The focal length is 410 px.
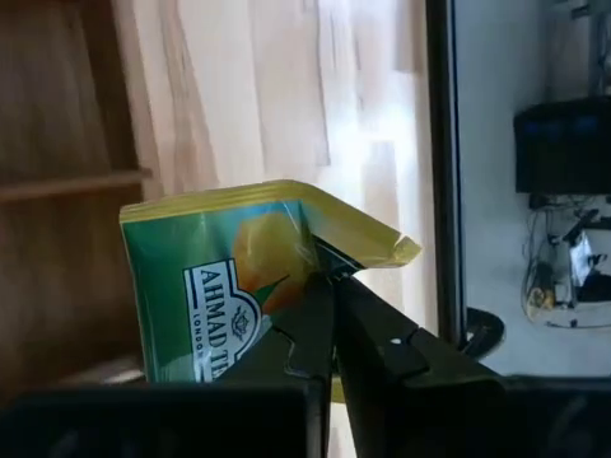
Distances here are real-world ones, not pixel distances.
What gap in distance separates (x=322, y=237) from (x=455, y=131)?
29.8 centimetres

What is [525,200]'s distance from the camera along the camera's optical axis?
2352mm

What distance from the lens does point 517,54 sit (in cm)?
220.0

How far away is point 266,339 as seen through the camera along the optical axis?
0.071 m

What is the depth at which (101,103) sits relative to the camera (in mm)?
189

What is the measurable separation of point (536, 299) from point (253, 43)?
8.441 feet

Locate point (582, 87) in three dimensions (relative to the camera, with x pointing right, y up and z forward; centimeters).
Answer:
(167.2, 85.7, 249.3)

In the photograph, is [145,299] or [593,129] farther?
[593,129]

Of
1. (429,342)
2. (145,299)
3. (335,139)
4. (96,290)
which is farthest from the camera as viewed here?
(335,139)

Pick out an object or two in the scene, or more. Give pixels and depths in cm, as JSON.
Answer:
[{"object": "green sachet", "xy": [229, 299], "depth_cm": 10.3}, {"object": "wooden tray", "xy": [17, 153], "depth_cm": 17.1}]

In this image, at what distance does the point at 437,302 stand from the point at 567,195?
219.5cm

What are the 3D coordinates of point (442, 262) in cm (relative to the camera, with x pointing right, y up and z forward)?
(12.8, -3.2, 38.9)

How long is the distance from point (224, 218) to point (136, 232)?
2.1 centimetres

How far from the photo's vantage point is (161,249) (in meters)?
0.101

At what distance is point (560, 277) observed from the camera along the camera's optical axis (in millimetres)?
2485

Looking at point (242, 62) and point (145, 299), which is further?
point (242, 62)

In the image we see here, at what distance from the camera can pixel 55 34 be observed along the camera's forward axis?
176mm

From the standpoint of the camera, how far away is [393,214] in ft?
1.131
